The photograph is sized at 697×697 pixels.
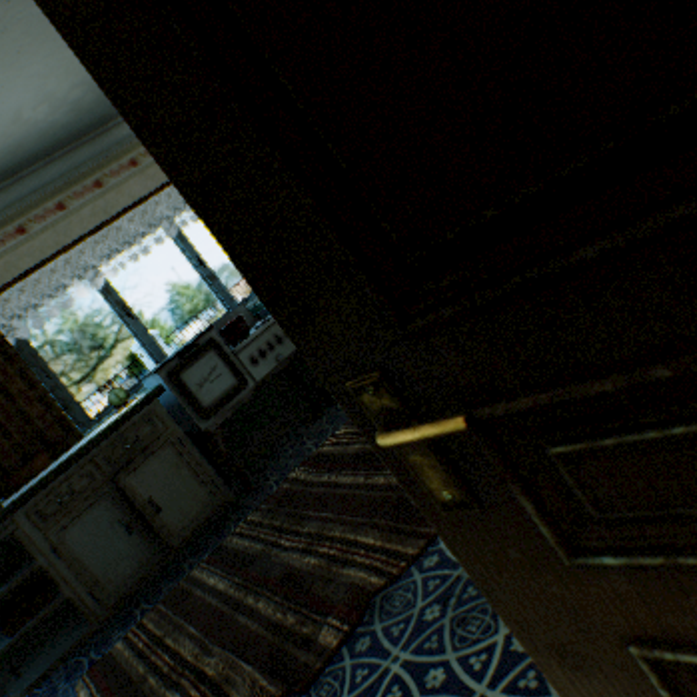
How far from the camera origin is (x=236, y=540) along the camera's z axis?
423 centimetres

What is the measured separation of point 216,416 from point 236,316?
3.81 ft

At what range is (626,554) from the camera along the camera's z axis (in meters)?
0.78

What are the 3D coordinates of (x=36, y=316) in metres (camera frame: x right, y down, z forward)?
(-35.14, -3.64, 67.60)

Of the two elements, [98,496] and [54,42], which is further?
[98,496]

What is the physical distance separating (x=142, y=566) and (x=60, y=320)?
236 ft

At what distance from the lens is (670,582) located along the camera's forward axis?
0.78 meters

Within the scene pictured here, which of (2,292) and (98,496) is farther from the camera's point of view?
(2,292)

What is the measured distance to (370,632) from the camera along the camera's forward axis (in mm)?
2519

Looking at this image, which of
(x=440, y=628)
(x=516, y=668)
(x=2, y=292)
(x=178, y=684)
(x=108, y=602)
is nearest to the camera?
(x=516, y=668)

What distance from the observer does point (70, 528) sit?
14.0ft

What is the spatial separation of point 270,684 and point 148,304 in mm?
74511

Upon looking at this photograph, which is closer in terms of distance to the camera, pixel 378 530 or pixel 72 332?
pixel 378 530

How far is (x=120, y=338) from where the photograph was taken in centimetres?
7197

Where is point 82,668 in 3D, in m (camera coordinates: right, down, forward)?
(-1.77, 2.10, 4.00)

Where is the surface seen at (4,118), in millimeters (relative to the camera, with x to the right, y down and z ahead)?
(-2332, -1553, 4056)

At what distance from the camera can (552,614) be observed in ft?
3.08

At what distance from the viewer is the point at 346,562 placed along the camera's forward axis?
3035 millimetres

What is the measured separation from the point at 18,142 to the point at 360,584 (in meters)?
4.01

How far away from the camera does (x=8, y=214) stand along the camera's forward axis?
5.04 m

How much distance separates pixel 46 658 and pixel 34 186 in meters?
3.71

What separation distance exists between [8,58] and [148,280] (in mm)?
72789

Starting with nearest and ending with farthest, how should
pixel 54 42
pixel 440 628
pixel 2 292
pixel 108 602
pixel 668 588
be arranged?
pixel 668 588 → pixel 440 628 → pixel 54 42 → pixel 108 602 → pixel 2 292
